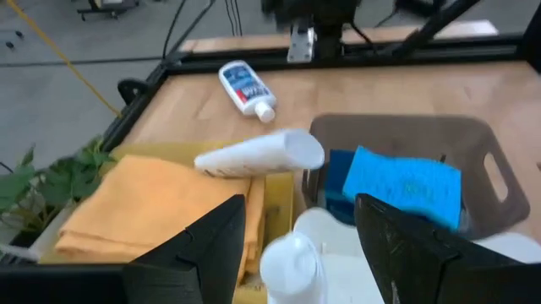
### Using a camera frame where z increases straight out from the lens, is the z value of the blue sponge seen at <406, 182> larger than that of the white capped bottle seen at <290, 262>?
Yes

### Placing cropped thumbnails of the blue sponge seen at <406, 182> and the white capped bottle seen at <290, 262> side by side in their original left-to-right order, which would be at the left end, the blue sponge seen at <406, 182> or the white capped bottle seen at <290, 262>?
The white capped bottle

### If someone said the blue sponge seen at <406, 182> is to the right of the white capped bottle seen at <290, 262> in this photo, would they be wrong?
No

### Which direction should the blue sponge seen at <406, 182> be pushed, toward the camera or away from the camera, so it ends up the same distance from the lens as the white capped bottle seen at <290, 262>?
Toward the camera

